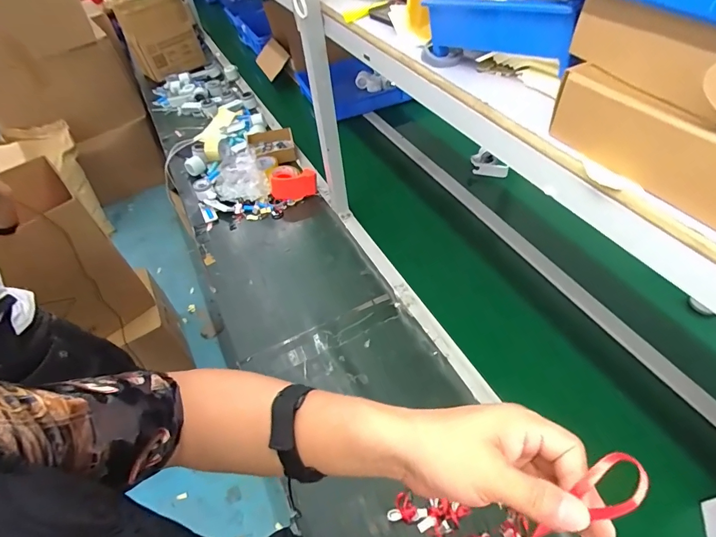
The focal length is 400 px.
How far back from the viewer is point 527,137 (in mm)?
476

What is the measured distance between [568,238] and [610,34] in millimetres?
867

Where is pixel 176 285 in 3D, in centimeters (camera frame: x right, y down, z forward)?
(-94.4, 8.7, 210.2)

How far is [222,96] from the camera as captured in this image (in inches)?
70.00

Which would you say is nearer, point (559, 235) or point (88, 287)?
point (559, 235)

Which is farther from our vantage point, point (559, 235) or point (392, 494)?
point (559, 235)

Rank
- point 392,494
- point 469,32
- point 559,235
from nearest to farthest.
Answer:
point 469,32, point 392,494, point 559,235

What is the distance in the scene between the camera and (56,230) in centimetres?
122.6

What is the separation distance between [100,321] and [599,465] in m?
1.605

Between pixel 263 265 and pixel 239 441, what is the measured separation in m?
0.815

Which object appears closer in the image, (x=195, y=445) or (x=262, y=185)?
(x=195, y=445)

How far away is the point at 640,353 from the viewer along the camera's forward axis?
3.047ft

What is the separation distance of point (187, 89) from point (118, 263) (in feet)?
2.907

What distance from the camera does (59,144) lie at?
2151 millimetres

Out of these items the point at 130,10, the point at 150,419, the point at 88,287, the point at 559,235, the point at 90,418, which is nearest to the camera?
the point at 90,418

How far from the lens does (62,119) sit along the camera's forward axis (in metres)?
2.115

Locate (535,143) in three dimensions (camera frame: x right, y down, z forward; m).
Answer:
(0.205, -0.144, 0.465)

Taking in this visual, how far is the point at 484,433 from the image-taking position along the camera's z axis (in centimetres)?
27.0

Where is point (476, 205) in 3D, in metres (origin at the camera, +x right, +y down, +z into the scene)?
(0.399, -0.212, 1.359)

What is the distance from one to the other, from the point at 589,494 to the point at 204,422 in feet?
1.006

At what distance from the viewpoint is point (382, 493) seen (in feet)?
2.347

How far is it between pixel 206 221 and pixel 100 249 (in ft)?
1.390

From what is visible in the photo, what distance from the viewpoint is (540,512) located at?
9.79 inches
